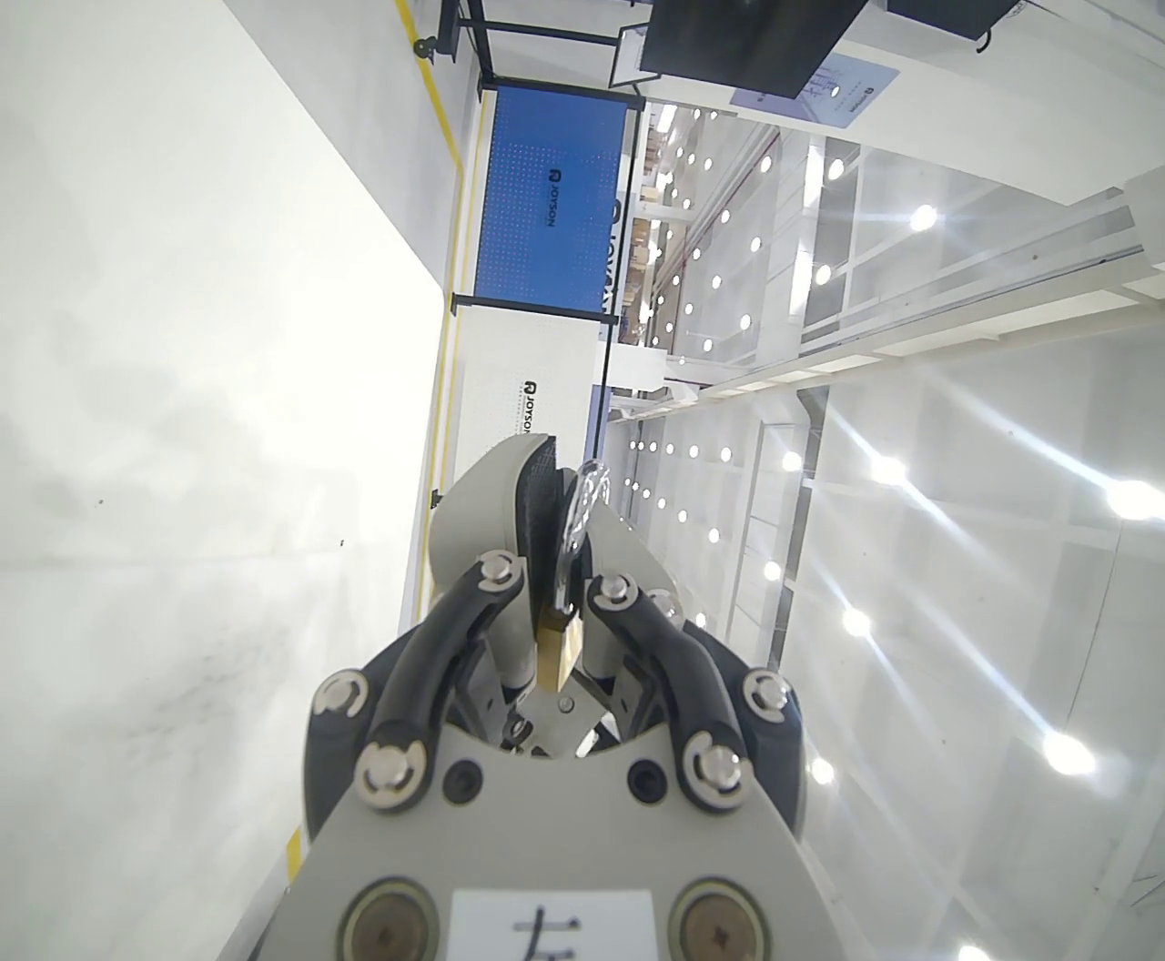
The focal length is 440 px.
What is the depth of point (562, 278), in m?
3.073
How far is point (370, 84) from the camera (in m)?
1.530
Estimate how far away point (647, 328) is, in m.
8.185
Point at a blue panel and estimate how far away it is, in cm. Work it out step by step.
Pixel: (545, 207)
Opposite edges: (534, 302), (562, 94)
Span in pixels = sqrt((562 - 534)**2 + (302 - 94)**2) = 210 px
True span ~ 140.9 cm
Depth = focal length * true span / span in pixels = 440 * 140.9 / 210 = 295.2 cm
